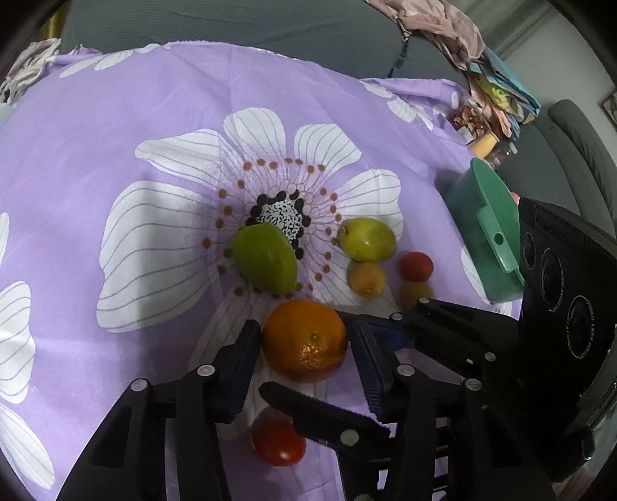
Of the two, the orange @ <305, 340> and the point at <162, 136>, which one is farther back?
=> the point at <162, 136>
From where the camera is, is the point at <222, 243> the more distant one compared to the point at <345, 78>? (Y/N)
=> N
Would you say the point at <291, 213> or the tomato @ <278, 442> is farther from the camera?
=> the point at <291, 213>
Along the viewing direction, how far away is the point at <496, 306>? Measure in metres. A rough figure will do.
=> 0.26 m
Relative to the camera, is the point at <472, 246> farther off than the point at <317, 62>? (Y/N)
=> N
